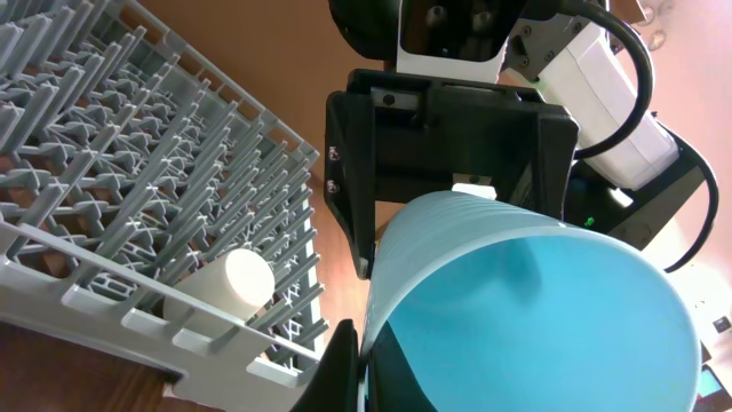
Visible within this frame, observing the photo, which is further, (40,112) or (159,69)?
(159,69)

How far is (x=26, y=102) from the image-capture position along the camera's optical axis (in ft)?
1.249

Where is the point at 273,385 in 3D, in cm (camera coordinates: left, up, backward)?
(8.8, -16.7, -34.6)

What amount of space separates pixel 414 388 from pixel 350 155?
0.104 m

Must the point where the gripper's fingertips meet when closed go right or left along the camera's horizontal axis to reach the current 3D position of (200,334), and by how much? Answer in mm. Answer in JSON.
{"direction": "left", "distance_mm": 136}

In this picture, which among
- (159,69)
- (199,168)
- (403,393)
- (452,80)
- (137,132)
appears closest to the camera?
(403,393)

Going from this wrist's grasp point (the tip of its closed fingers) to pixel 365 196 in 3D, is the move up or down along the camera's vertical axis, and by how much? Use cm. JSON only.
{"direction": "up", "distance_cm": 3.8}

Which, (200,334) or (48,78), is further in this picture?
(48,78)

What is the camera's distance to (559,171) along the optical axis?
6.08 inches

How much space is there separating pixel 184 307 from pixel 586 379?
26.7cm

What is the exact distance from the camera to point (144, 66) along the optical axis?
1.979 ft

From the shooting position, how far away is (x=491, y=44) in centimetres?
15.9

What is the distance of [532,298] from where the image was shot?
0.136m

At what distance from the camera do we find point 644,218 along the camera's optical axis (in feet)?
1.154

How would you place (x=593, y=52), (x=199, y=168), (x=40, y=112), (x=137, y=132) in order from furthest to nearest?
1. (x=199, y=168)
2. (x=137, y=132)
3. (x=40, y=112)
4. (x=593, y=52)

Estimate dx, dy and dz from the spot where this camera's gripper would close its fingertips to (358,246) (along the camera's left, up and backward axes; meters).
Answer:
(0.002, 0.019, -0.042)

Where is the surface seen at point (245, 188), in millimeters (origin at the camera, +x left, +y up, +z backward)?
(188, 29, -573)

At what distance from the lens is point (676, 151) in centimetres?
33.2

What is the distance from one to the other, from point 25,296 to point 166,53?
493mm

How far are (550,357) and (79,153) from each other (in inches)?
17.71

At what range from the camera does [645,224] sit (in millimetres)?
355

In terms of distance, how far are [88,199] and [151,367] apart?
0.178 metres

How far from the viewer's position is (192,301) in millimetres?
279

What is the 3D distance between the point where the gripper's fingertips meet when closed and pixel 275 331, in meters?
0.401

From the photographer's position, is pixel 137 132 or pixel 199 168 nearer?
pixel 137 132

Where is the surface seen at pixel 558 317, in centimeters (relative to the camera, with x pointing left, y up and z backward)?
(-6.5, -3.8, -12.6)

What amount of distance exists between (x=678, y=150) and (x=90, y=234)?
21.94 inches
